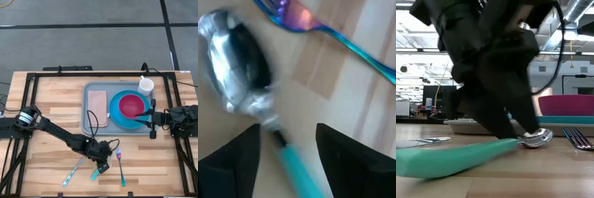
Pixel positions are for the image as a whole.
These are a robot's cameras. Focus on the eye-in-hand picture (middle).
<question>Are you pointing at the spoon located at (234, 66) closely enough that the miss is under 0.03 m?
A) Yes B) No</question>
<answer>B) No</answer>
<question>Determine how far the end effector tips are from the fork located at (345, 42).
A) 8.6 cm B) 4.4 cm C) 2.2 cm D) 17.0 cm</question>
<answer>A) 8.6 cm</answer>
